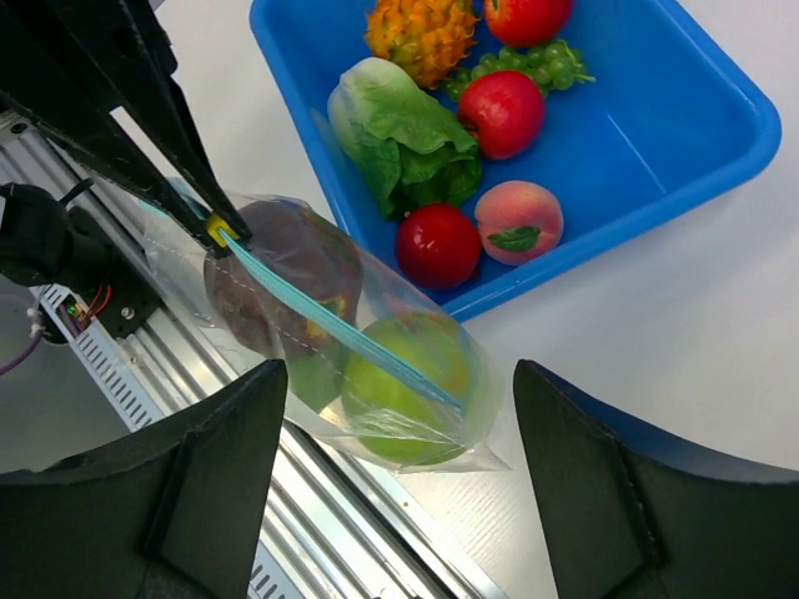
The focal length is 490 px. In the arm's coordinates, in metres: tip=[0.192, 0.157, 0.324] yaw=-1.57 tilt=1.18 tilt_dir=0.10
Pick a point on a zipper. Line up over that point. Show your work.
Zipper: at (338, 330)
Where the gripper would land: (485, 424)
Offset right in the picture ≈ -0.024 m
Offset up in the picture ≈ 0.016 m
Picture right, in the arm's axes = (cos(yaw), sin(yaw)) = (cos(-1.57), sin(-1.57)) = (0.001, -1.000)
Picture up, in the arm's axes = (-sin(yaw), cos(yaw)) = (1.000, 0.001)
Move = offset right × picture right + offset up × picture up = -0.024 × (0.001, -1.000) + 0.016 × (1.000, 0.001) = (0.016, 0.024) m
Goal = tip + move = (0.192, 0.157) + (0.016, 0.024) = (0.208, 0.181) m
Distance to move = √(0.016² + 0.024²) = 0.029 m
Already lined up (within 0.02 m)? 0.029 ≥ 0.02, so no
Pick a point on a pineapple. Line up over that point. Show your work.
Pineapple: at (423, 30)
Where the gripper would land: (485, 424)
Offset right in the picture ≈ -0.032 m
Offset up in the picture ≈ 0.357 m
Picture right, in the arm's axes = (cos(yaw), sin(yaw)) = (cos(-1.57), sin(-1.57)) = (0.001, -1.000)
Picture up, in the arm's axes = (-sin(yaw), cos(yaw)) = (1.000, 0.001)
Move = offset right × picture right + offset up × picture up = -0.032 × (0.001, -1.000) + 0.357 × (1.000, 0.001) = (0.357, 0.032) m
Goal = tip + move = (0.192, 0.157) + (0.357, 0.032) = (0.549, 0.189) m
Distance to move = √(0.357² + 0.032²) = 0.358 m
Already lined up (within 0.02 m)? 0.358 ≥ 0.02, so no
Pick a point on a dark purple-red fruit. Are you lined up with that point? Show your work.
Dark purple-red fruit: at (289, 267)
Where the gripper would land: (485, 424)
Offset right in the picture ≈ -0.057 m
Offset up in the picture ≈ 0.051 m
Picture right, in the arm's axes = (cos(yaw), sin(yaw)) = (cos(-1.57), sin(-1.57)) = (0.001, -1.000)
Picture up, in the arm's axes = (-sin(yaw), cos(yaw)) = (1.000, 0.001)
Move = offset right × picture right + offset up × picture up = -0.057 × (0.001, -1.000) + 0.051 × (1.000, 0.001) = (0.051, 0.057) m
Goal = tip + move = (0.192, 0.157) + (0.051, 0.057) = (0.243, 0.214) m
Distance to move = √(0.051² + 0.057²) = 0.076 m
Lined up (within 0.02 m)? 0.076 ≥ 0.02, so no
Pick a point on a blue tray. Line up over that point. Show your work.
Blue tray: at (737, 112)
Where the gripper would land: (485, 424)
Offset right in the picture ≈ 0.197 m
Offset up in the picture ≈ 0.204 m
Picture right, in the arm's axes = (cos(yaw), sin(yaw)) = (cos(-1.57), sin(-1.57)) = (0.001, -1.000)
Picture up, in the arm's axes = (-sin(yaw), cos(yaw)) = (1.000, 0.001)
Move = offset right × picture right + offset up × picture up = 0.197 × (0.001, -1.000) + 0.204 × (1.000, 0.001) = (0.204, -0.197) m
Goal = tip + move = (0.192, 0.157) + (0.204, -0.197) = (0.396, -0.040) m
Distance to move = √(0.204² + (-0.197)²) = 0.284 m
Already lined up (within 0.02 m)? 0.284 ≥ 0.02, so no
